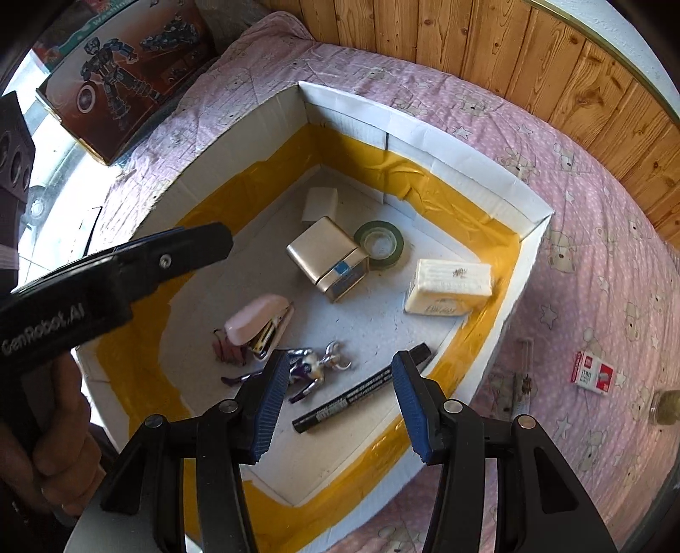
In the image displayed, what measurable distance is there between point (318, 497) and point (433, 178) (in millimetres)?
274

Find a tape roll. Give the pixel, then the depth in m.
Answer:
[380,244], 0.244 m

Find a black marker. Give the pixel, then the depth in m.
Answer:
(361,393), 0.202 m

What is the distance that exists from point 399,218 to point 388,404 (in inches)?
6.97

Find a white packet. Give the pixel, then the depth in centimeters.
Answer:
[448, 287], 15.8 centimeters

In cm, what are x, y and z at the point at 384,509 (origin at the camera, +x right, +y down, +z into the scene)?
(4.2, 21.0, 17.9)

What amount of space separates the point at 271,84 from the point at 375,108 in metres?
0.352

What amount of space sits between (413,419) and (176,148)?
496 mm

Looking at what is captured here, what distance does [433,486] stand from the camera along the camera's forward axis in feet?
0.591

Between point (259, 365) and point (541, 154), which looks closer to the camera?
point (259, 365)

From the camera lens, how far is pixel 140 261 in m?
0.072

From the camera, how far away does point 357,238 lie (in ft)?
0.799

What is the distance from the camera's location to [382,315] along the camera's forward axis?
231mm

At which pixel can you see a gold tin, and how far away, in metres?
(327, 257), 0.201 metres

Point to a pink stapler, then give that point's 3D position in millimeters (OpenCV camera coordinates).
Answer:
(259, 325), at (-70, 33, 218)

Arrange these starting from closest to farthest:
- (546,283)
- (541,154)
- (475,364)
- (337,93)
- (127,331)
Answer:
1. (475,364)
2. (337,93)
3. (127,331)
4. (546,283)
5. (541,154)

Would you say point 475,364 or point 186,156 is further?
point 186,156

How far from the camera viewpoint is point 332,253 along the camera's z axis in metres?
0.202

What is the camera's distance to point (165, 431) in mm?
59

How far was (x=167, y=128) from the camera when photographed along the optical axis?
36.7 cm

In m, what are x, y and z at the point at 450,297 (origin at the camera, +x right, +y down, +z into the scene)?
(0.073, 0.006, 0.163)

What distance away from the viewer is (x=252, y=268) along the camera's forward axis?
0.257 metres

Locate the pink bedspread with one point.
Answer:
(595,238)
